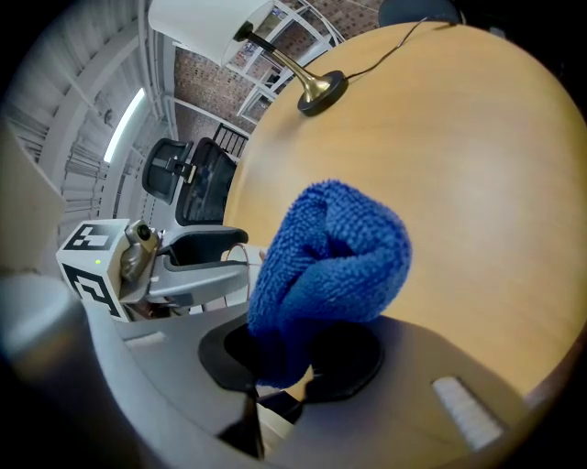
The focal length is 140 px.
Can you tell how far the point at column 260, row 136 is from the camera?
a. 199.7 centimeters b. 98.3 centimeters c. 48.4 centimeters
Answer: c
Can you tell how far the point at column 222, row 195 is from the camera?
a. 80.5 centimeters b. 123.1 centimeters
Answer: a
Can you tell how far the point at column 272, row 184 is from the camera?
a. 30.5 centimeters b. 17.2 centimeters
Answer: a
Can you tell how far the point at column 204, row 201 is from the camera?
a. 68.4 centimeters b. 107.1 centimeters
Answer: a
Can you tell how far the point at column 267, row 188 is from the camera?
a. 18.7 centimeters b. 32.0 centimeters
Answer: b
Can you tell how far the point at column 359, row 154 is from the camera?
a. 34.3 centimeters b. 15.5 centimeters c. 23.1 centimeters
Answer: b
